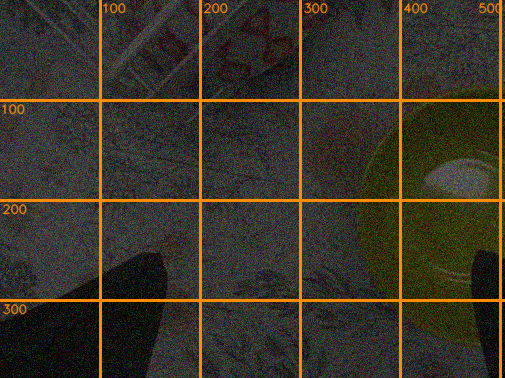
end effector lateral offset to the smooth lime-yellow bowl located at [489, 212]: Right: 8.6 centimetres
